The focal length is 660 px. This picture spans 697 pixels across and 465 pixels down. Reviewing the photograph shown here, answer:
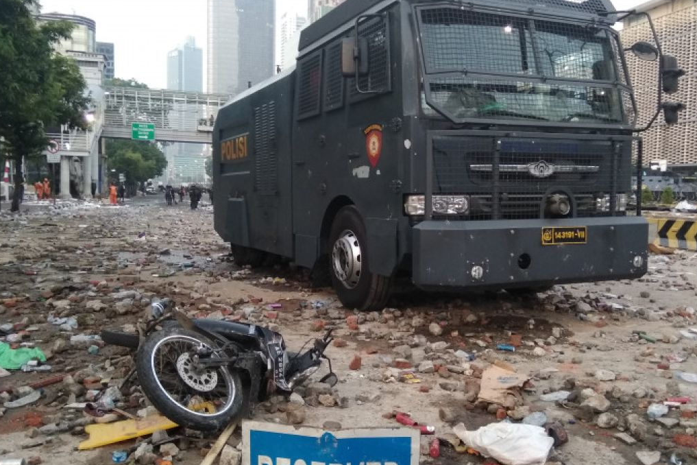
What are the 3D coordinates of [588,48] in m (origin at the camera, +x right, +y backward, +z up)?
(2.25, -6.13, 1.73)

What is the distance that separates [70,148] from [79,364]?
5604 centimetres

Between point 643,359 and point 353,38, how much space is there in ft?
11.7

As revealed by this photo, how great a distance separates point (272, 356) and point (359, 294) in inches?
106

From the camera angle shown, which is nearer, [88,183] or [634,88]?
[634,88]

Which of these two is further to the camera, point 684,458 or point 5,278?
point 5,278

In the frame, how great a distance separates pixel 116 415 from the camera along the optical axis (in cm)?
363

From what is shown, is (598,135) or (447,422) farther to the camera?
(598,135)

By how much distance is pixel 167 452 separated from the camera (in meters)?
3.17

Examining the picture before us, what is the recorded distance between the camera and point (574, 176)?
18.9 ft

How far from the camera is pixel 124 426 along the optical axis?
3.41 metres

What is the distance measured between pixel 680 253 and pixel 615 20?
778 centimetres

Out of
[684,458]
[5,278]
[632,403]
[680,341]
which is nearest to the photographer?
[684,458]

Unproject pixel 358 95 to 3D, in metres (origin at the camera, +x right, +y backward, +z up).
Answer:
(0.09, -6.11, 1.27)

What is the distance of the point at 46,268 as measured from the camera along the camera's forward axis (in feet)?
33.2

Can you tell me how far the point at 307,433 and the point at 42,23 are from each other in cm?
2719

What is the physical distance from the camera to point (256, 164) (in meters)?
9.00

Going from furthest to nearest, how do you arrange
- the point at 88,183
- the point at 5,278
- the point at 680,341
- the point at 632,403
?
the point at 88,183 → the point at 5,278 → the point at 680,341 → the point at 632,403

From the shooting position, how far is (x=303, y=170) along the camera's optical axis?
24.5 feet

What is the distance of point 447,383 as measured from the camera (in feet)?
14.3

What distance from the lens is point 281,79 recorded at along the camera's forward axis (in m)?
8.14

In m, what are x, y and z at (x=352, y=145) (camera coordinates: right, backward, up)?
(0.04, -6.34, 0.84)

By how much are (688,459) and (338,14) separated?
5295 millimetres
